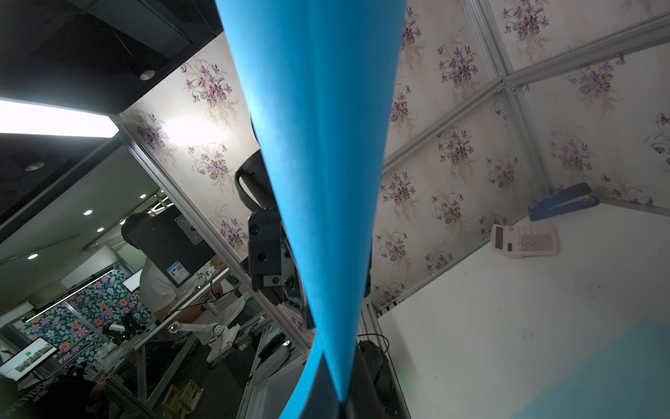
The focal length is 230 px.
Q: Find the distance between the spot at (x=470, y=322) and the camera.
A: 59.4 centimeters
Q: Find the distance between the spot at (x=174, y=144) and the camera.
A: 70.5 centimeters
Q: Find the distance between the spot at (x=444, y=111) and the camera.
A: 76.2 centimeters
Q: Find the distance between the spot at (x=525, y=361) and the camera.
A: 46.5 centimeters
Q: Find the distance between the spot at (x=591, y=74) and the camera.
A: 55.2 centimeters
